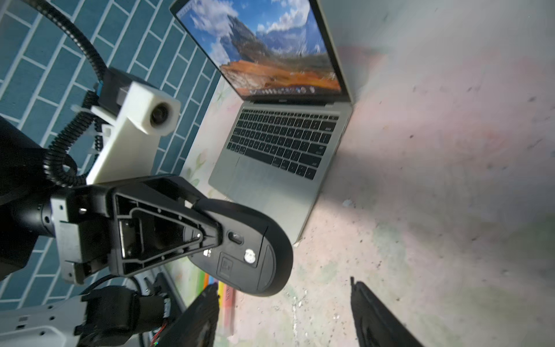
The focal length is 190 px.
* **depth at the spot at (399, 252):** 8.2 in
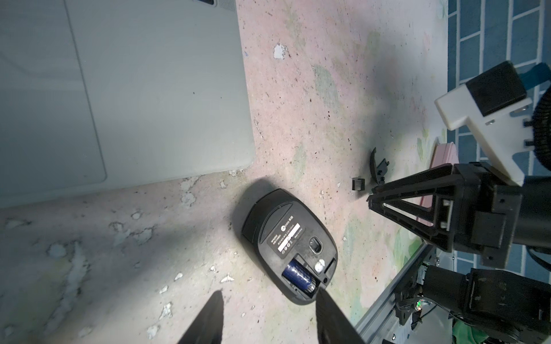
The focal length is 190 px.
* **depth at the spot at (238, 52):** 5.0 in
